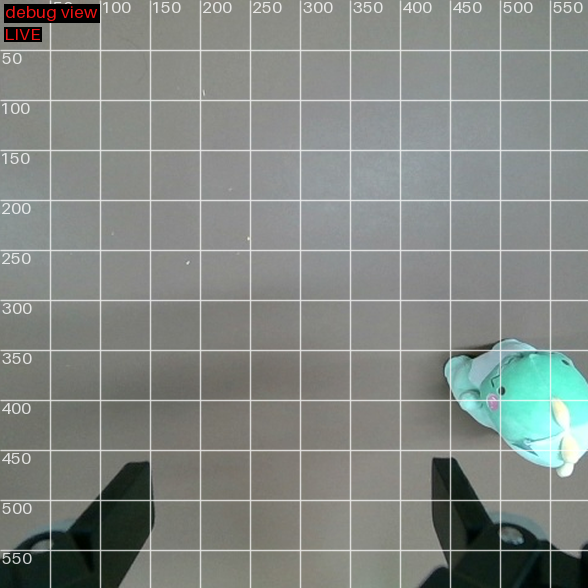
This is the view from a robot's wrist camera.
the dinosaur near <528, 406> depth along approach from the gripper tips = 26.3 centimeters.
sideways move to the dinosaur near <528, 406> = Right 20.2 centimeters.
